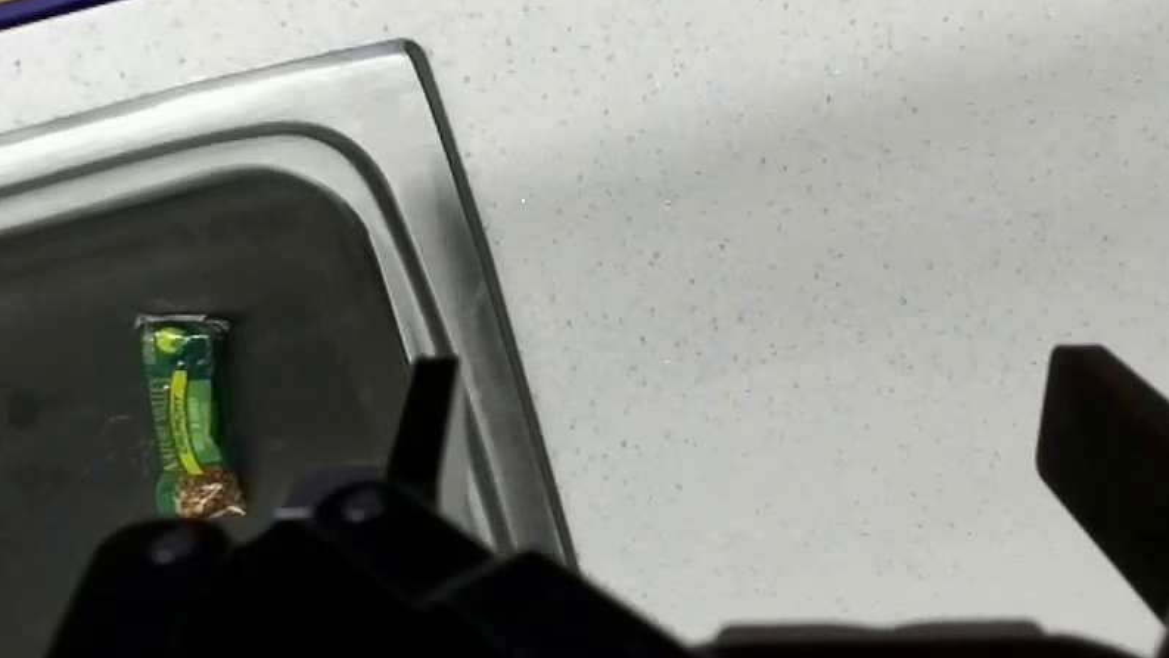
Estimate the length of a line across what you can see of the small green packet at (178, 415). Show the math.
Actual size ~ 4.0 cm
Opposite edges: (152, 418), (224, 412)
Size in the image = sqrt((224 - 152)**2 + (418 - 412)**2) = 72 px
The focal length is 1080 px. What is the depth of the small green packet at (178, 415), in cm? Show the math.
Depth = focal length * actual size / size in the image = 1080 * 4.0 / 72 = 60.0 cm
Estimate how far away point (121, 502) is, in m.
0.641
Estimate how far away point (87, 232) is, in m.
0.590
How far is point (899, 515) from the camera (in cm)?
55.5
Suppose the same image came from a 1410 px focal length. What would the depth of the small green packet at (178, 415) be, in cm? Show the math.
Depth = focal length * actual size / size in the image = 1410 * 4.0 / 72 = 78.3 cm
